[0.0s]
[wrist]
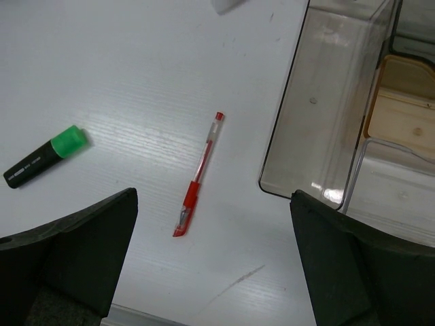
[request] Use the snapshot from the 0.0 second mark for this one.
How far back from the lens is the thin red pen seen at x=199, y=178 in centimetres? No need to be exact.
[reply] 31
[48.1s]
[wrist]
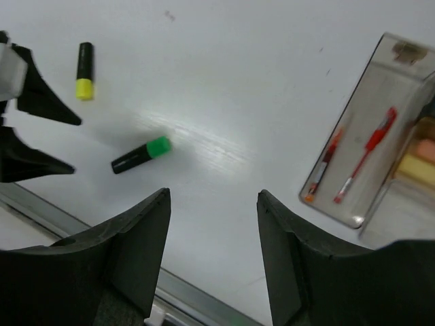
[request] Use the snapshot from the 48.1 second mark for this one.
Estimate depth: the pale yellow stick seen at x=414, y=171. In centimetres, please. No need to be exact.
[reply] 33
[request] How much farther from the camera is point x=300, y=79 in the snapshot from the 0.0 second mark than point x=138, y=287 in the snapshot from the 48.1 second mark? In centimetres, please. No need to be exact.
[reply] 21
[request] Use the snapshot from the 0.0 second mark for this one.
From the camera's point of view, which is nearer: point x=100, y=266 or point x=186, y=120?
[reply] point x=100, y=266
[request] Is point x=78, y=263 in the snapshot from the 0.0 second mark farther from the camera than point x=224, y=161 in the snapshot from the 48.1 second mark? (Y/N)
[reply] N
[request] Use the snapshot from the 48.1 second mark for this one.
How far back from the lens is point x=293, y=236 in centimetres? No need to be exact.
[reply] 8
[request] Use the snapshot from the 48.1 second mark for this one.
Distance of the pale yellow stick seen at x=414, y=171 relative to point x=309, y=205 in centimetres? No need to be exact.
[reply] 14
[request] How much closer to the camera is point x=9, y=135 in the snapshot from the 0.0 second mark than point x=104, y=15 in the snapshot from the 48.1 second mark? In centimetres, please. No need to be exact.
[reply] 16
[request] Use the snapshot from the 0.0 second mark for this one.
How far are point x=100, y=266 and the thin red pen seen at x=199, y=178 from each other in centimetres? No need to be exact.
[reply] 20
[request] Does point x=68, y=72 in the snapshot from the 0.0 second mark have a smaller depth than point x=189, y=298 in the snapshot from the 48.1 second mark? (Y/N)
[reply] Y
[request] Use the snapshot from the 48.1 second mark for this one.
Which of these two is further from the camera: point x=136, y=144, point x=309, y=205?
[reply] point x=136, y=144
